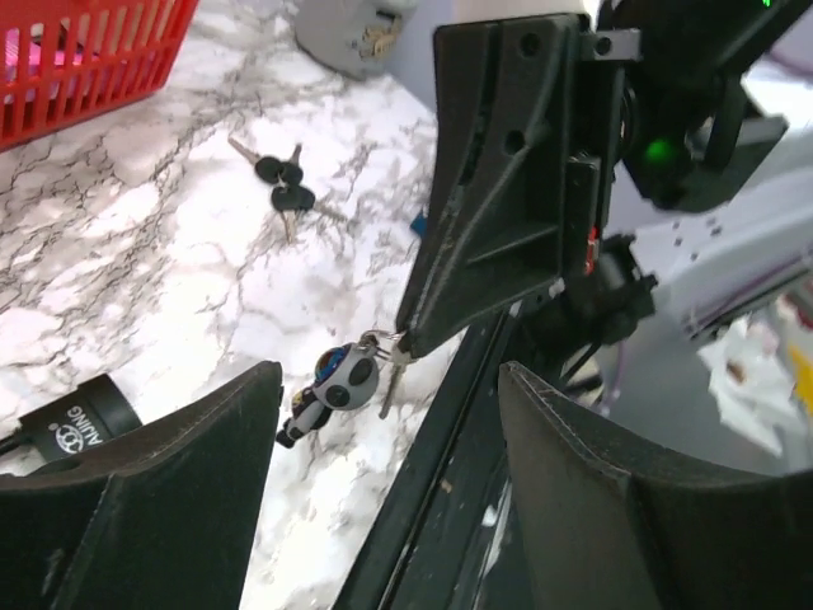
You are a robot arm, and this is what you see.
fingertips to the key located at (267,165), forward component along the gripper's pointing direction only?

~327 mm

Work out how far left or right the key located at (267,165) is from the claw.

Left: 129 mm

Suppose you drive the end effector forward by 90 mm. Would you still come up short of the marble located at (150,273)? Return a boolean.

True

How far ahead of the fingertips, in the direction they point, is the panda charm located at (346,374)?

~20 mm

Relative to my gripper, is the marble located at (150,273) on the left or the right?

Left

